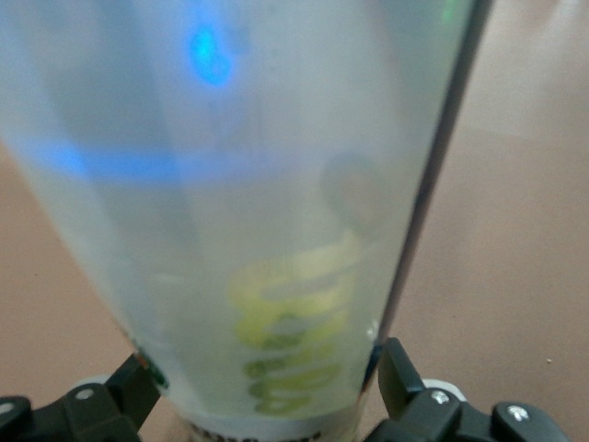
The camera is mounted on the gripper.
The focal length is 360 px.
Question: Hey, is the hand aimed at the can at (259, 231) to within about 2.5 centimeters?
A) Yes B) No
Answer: B

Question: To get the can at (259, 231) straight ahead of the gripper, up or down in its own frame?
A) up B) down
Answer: A

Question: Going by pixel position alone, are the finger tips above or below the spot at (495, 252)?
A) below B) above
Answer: A

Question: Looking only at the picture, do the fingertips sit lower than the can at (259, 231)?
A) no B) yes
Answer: B

